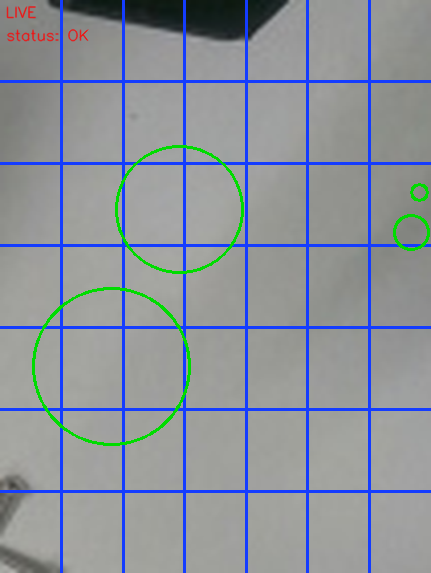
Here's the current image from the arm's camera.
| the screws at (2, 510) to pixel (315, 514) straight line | 8.8 centimetres |
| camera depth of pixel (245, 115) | 17.9 centimetres |
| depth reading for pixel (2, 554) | 22.3 centimetres |
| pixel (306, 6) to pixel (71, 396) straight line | 9.8 centimetres |
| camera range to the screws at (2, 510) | 22.1 centimetres |
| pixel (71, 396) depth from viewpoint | 20.8 centimetres |
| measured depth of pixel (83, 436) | 20.7 centimetres |
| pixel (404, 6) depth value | 16.3 centimetres |
